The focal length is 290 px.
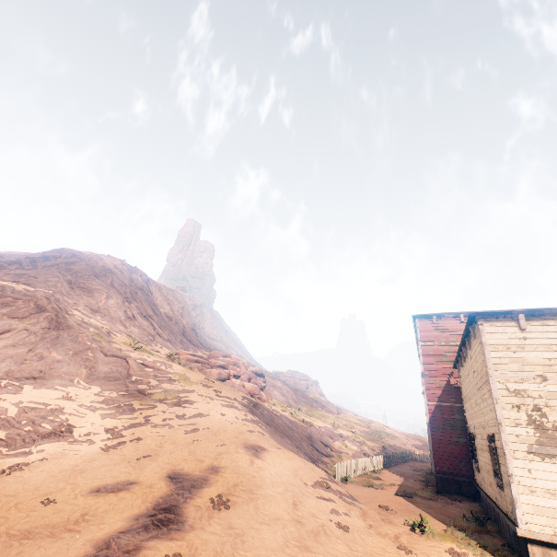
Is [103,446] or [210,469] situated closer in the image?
[210,469]

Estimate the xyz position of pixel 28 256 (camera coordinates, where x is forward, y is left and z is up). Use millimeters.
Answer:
(34984, 29653, 2567)

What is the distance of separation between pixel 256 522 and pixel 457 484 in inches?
629

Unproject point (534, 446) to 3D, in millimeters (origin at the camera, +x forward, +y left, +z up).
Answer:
(8647, -7498, -4949)

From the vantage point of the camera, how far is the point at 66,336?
816 inches

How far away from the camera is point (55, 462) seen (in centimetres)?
1037

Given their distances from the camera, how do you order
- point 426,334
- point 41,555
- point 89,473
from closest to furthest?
point 41,555, point 89,473, point 426,334

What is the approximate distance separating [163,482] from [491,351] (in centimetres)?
1158

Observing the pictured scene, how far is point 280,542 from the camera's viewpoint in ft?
23.3

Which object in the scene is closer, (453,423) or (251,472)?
(251,472)

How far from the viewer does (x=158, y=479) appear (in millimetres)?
9516

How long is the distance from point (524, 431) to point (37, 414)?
1826 cm

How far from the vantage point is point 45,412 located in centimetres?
1311

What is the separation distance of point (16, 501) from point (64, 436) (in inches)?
183

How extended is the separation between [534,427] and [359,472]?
15891 millimetres

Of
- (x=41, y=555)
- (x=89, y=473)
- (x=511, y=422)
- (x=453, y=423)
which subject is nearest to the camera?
(x=41, y=555)

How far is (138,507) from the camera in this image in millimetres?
7891

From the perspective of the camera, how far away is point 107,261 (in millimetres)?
43435

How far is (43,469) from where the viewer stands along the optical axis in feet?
32.2

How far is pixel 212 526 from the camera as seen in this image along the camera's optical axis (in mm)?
7375

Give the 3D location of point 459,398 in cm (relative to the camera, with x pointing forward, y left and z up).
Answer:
(1920, -1180, -782)

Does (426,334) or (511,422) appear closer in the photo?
(511,422)

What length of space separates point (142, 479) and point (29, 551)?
3.75 meters
